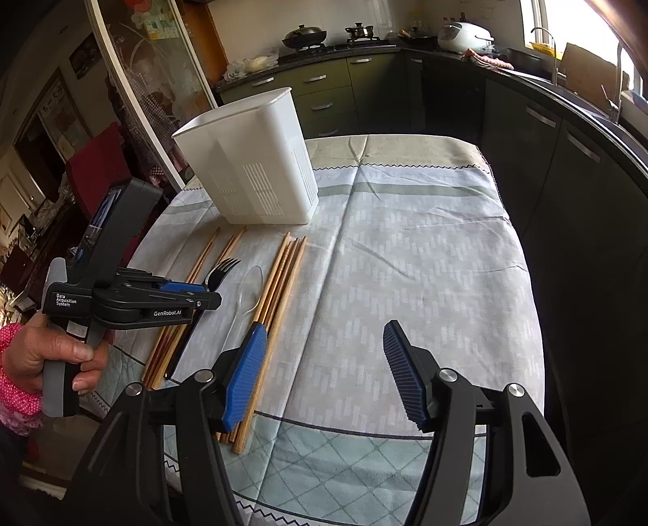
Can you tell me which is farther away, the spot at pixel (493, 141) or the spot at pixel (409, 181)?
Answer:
The spot at pixel (493, 141)
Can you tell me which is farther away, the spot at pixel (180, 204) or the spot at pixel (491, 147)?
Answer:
The spot at pixel (491, 147)
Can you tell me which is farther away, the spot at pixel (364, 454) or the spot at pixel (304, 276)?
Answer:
The spot at pixel (304, 276)
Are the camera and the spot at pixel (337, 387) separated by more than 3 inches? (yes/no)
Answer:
Yes
